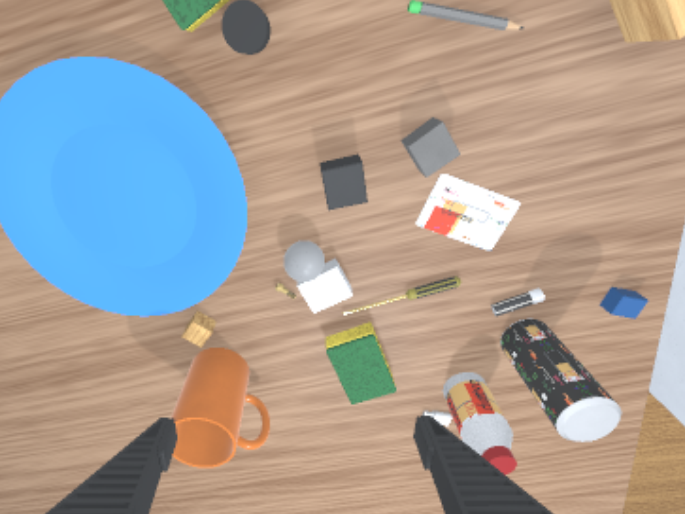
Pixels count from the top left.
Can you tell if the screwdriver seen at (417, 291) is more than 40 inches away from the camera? no
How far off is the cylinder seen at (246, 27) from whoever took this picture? ~12.8 inches
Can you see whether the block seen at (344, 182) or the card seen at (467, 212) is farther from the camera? the card
